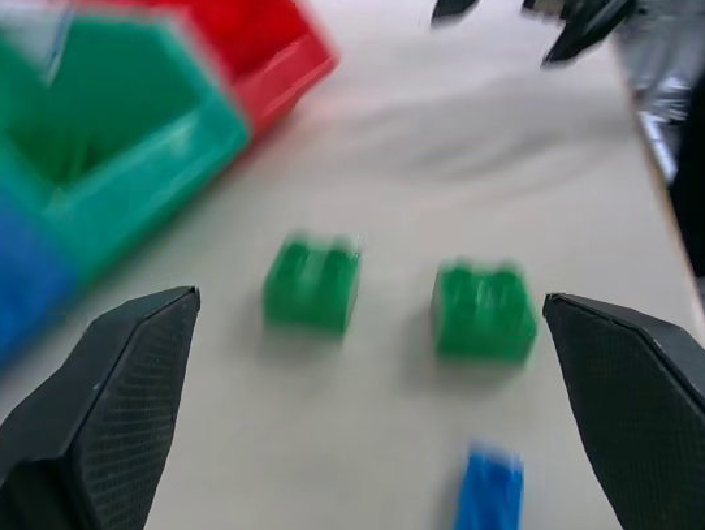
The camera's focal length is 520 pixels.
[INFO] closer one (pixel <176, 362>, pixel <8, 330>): Pixel <176, 362>
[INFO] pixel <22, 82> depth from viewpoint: 10.5 inches
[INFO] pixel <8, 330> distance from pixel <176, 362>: 3.9 inches
